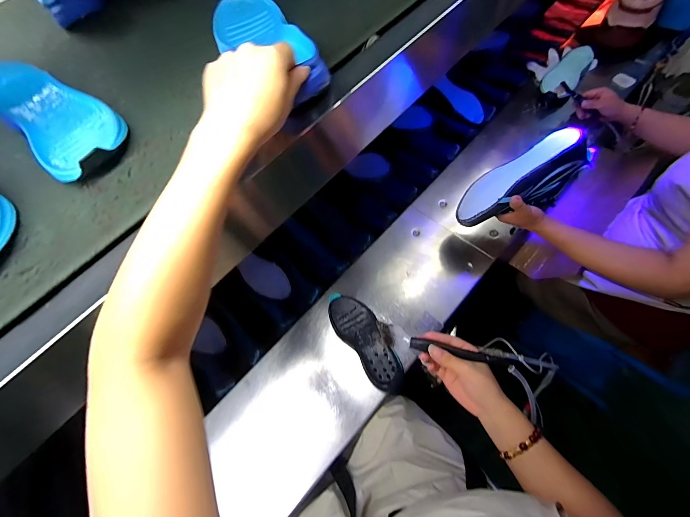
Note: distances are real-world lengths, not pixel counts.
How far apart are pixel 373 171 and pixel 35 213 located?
1.986ft

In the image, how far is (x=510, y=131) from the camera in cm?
83.6

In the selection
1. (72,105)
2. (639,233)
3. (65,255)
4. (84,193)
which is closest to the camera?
(65,255)

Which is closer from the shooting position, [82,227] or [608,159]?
[82,227]

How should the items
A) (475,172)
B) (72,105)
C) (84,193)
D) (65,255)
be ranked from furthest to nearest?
(475,172) > (72,105) > (84,193) > (65,255)

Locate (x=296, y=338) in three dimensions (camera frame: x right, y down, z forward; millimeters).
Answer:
(-106, 175, 662)

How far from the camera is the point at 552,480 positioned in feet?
1.144

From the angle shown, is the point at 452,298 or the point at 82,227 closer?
the point at 82,227

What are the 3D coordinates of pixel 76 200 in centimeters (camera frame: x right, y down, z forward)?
(-29.8, -6.4, 33.8)

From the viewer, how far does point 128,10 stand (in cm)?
57.2

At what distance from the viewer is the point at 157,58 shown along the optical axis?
0.492 m

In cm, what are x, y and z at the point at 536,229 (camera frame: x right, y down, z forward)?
(37.3, -5.7, 59.3)

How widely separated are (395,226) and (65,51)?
68.2cm

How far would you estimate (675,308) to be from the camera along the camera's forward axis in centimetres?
58.1

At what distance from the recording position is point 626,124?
31.10 inches

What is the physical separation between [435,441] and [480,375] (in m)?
0.230

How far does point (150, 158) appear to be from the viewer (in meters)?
0.352

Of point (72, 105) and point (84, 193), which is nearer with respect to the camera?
point (84, 193)

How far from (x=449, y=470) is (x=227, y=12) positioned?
29.88 inches

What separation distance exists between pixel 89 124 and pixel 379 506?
2.131 feet

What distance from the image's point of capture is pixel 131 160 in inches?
14.03

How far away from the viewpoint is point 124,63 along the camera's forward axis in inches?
18.93

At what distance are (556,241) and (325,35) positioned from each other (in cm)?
54.0
